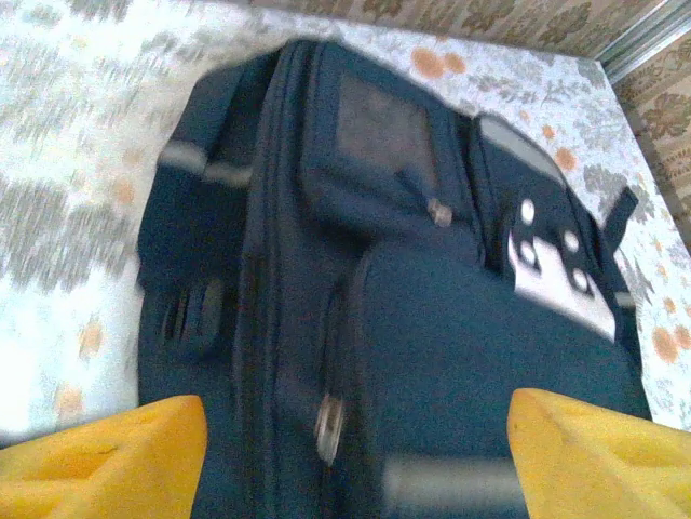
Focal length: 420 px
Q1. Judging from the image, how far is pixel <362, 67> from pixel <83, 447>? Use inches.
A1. 10.8in

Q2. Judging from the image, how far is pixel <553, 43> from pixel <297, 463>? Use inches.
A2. 25.9in

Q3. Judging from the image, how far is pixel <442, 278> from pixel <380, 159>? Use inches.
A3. 3.7in

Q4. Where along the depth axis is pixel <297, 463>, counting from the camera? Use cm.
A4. 15.2cm

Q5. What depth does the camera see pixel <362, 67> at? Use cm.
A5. 28.6cm

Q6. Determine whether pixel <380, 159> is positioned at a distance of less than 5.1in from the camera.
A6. No

